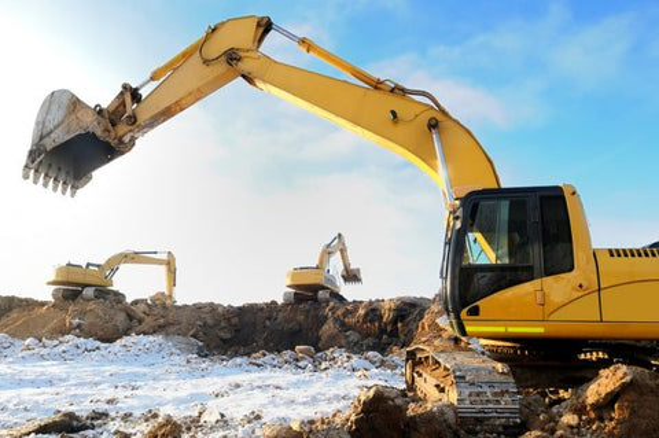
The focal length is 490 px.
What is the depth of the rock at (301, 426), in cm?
434.4
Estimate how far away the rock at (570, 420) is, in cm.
387.9
